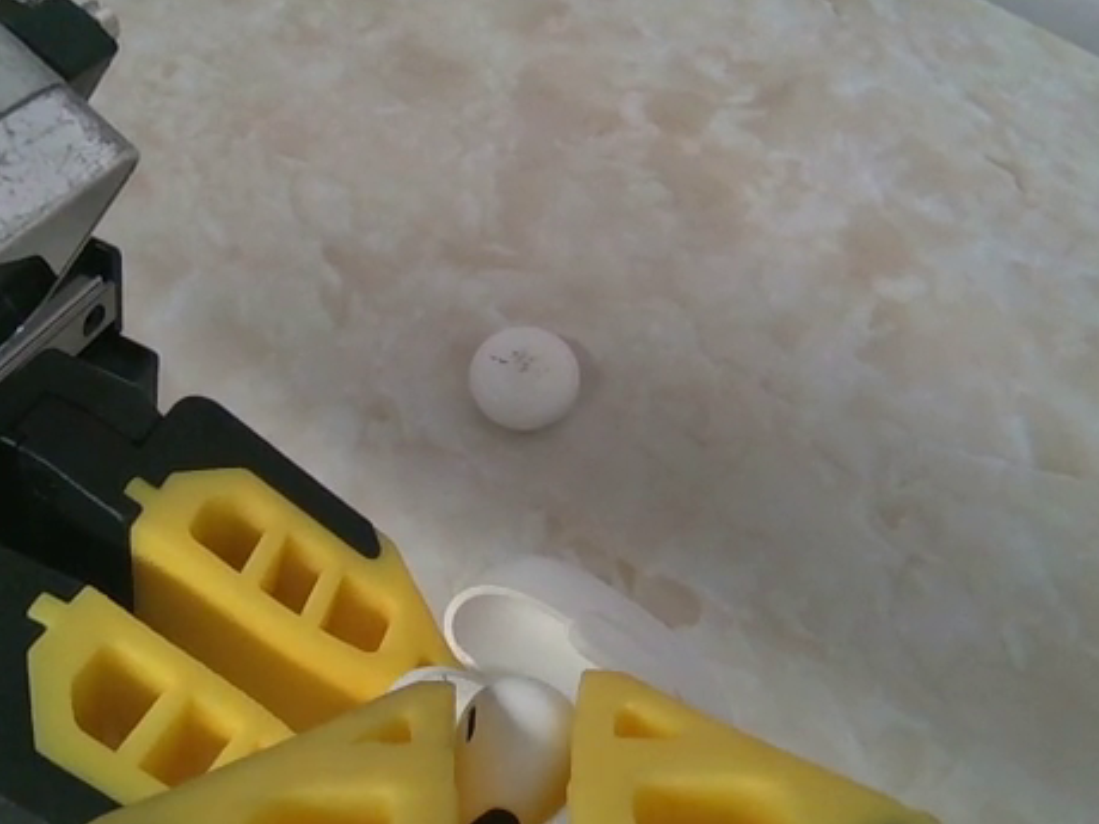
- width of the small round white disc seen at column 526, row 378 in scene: 4.9 cm
